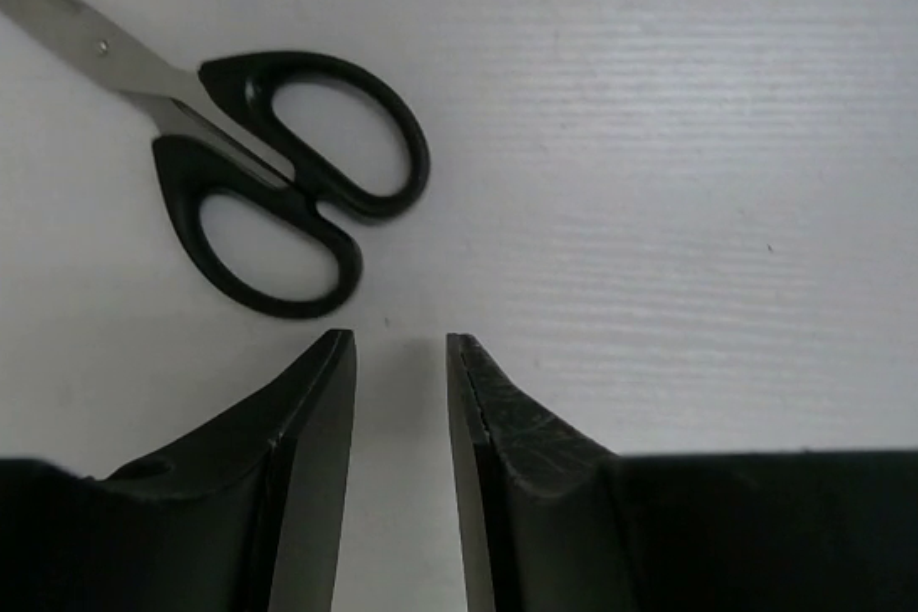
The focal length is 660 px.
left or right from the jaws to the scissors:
left
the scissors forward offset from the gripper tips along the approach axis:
5.0 centimeters
